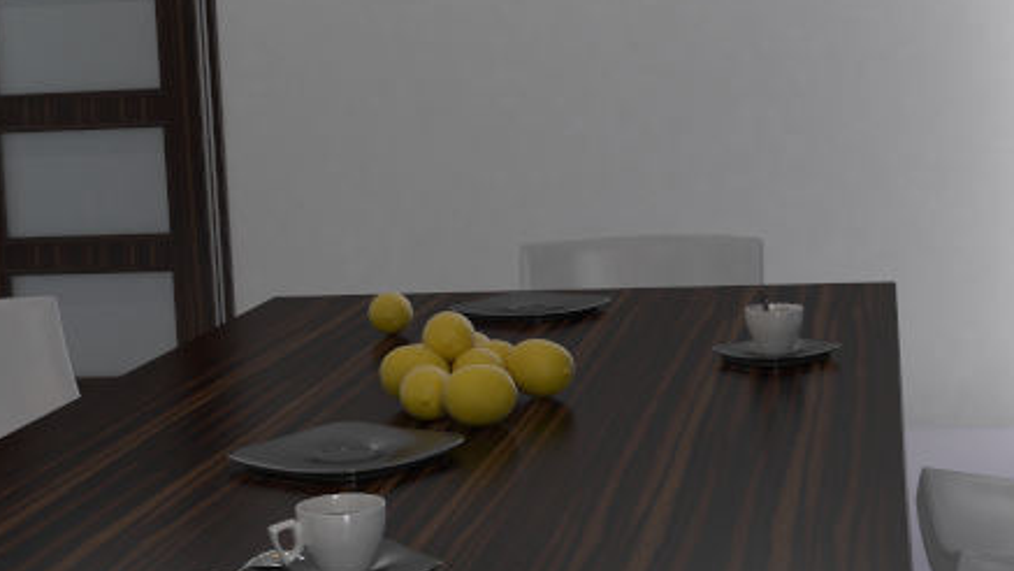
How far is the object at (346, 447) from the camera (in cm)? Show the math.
Edges: (234, 450), (448, 450)
Real size: about 24.7 cm
Apparent size = 448 - 234 = 214 px
Focal length: about 2060 px
Distance = focal length * real size / apparent size = 2060 * 24.7 / 214 = 237.8 cm
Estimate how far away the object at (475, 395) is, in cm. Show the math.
Edges: (442, 395), (518, 395)
Real size: about 9.3 cm
Apparent size = 518 - 442 = 76 px
Distance = focal length * real size / apparent size = 2060 * 9.3 / 76 = 252.1 cm
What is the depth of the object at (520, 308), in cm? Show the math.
Edges: (448, 308), (607, 306)
Real size: about 26.4 cm
Apparent size = sqrt((607 - 448)^2 + (308 - 306)^2) = 159 px
Distance = focal length * real size / apparent size = 2060 * 26.4 / 159 = 342.0 cm
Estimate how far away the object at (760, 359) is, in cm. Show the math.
Edges: (717, 353), (840, 344)
Real size: about 17.4 cm
Apparent size = sqrt((840 - 717)^2 + (353 - 344)^2) = 123 px
Distance = focal length * real size / apparent size = 2060 * 17.4 / 123 = 291.4 cm
